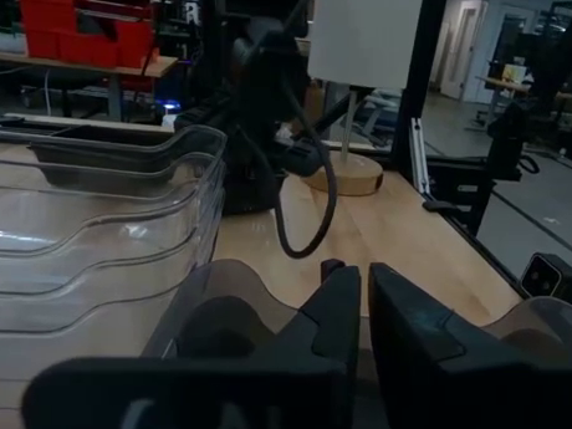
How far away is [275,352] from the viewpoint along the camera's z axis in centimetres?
6.1

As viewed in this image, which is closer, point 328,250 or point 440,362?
point 440,362

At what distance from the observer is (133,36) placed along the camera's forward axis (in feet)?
7.39

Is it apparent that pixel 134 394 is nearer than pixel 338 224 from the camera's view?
Yes

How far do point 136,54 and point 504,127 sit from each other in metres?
2.08

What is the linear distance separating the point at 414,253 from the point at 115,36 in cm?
230.8

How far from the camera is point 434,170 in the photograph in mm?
802

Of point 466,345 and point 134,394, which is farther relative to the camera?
point 466,345

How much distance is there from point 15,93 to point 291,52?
4.31 metres

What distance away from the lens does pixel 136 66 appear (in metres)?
2.31

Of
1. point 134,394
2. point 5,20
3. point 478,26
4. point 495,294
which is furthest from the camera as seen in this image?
point 478,26

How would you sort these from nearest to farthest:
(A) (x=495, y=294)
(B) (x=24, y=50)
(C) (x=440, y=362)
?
1. (C) (x=440, y=362)
2. (A) (x=495, y=294)
3. (B) (x=24, y=50)

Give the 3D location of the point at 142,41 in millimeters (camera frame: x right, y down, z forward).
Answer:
(-773, -943, 2289)

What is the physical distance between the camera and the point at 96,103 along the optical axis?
3.19 meters

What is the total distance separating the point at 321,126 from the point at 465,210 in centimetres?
36.7

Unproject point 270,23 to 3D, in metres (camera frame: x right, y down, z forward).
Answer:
(-0.013, -0.173, 0.366)

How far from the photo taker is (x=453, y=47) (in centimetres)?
474.2

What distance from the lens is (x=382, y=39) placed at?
0.59 m

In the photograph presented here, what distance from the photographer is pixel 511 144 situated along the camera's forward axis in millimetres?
796

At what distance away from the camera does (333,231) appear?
0.53 m

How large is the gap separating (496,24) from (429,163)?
15.968 ft

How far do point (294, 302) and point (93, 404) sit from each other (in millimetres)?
360

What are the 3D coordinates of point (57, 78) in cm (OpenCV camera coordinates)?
(-145.9, -87.6, 276.9)
